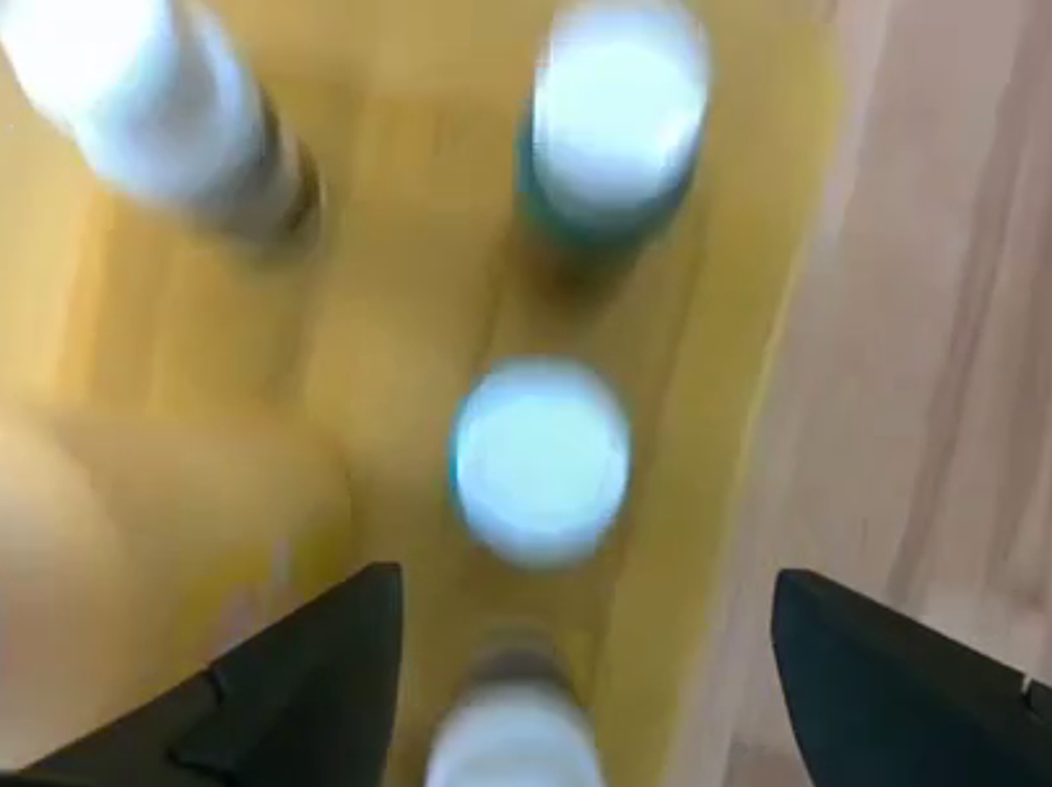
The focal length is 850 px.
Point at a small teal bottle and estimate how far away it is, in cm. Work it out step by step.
Location: (619, 107)
Endpoints: (529, 118), (697, 151)
Apparent span = √((697 - 529)² + (151 - 118)²) = 171 px
Physical span ≈ 2.7 cm
Distance from the camera = focal length × physical span / apparent span = 850 × 2.7 / 171 = 13.4 cm
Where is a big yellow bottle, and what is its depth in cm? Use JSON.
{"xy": [63, 549], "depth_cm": 9.3}
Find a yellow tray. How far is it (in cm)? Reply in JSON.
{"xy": [100, 307], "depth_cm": 22.8}
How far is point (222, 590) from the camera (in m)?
0.128
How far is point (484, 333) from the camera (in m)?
0.228
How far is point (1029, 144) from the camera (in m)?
0.226
